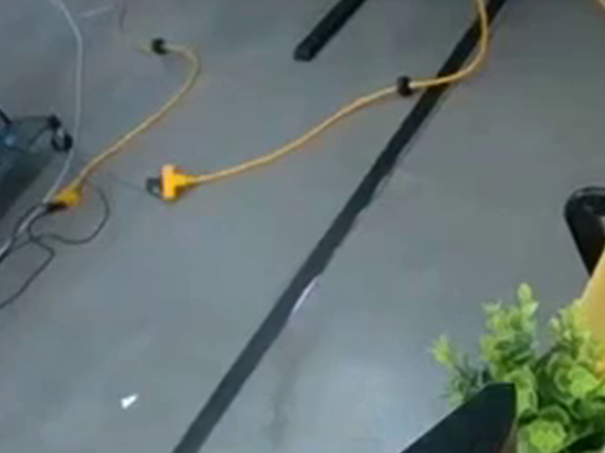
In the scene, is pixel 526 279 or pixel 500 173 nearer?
pixel 526 279

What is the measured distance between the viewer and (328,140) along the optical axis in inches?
101.67

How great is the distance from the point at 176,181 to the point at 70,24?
177.6 centimetres

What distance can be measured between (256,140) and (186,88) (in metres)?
0.595

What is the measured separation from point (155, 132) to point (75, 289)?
704 millimetres

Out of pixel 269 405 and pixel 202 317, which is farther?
pixel 202 317

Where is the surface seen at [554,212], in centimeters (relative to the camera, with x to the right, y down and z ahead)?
(58.8, -3.7, 189.8)

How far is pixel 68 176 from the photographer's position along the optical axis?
10.568ft

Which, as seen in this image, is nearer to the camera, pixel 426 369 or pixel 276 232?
pixel 426 369

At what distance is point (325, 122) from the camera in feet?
8.722

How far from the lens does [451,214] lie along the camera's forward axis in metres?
2.073

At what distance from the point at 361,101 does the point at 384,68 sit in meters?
0.158

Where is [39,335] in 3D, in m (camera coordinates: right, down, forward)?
(-0.718, 0.316, 2.601)

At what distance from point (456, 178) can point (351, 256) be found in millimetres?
339

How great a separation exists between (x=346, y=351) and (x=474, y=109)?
824mm

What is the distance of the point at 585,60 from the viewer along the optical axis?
2238 mm

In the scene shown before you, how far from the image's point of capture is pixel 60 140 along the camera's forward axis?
332.4 centimetres

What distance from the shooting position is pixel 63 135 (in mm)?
3350

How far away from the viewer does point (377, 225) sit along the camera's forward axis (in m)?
2.187

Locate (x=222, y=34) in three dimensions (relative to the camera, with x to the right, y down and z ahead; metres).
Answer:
(-0.284, -0.740, 3.452)

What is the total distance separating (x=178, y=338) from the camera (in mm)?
2284

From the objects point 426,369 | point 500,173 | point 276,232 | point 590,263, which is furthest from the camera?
point 276,232

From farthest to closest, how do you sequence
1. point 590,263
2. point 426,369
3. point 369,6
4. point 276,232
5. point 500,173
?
point 369,6
point 276,232
point 500,173
point 426,369
point 590,263
